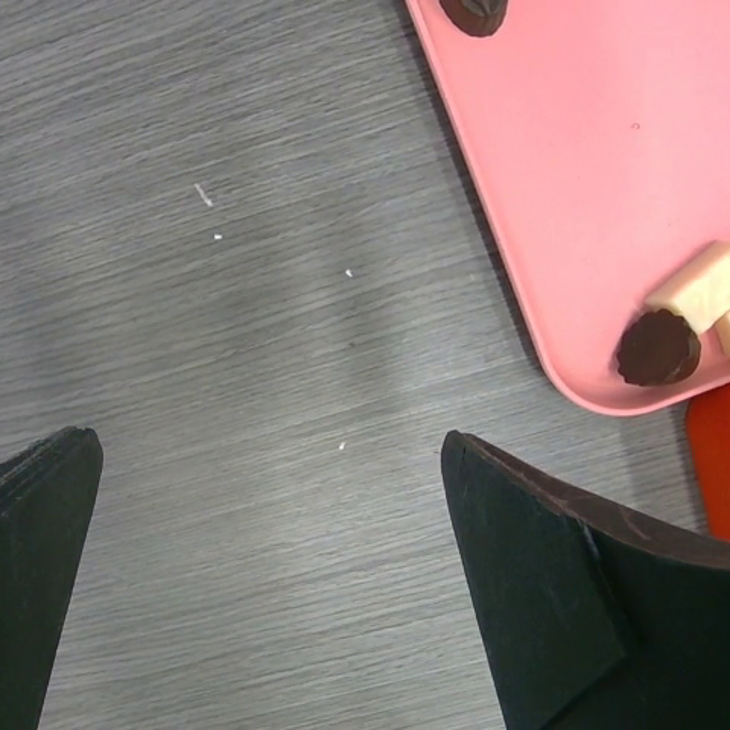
Should the hand be moved left or right to match up with the pink tray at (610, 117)?
Right
What's the distance to the cream-white chocolate at (723, 274) from the camera position?
21.9 centimeters
How far in the gripper's pointing direction does the pink tray lie beyond the fingertips?
13.6 centimeters
Am I to the right of the cream-white chocolate at (723, 274), meaning I should slide left? (yes/no)
No
